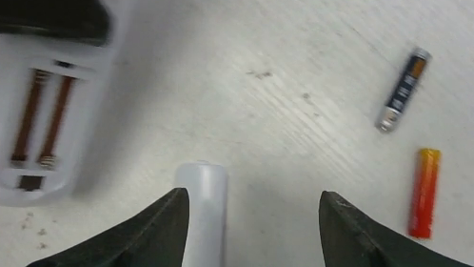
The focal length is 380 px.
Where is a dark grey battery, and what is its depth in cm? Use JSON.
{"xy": [404, 89], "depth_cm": 18.0}
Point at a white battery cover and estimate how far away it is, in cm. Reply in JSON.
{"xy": [202, 222], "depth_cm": 19.5}
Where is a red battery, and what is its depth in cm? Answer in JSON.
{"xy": [424, 194], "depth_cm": 17.7}
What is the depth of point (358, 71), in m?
0.192
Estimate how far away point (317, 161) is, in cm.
19.1
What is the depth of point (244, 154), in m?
0.195
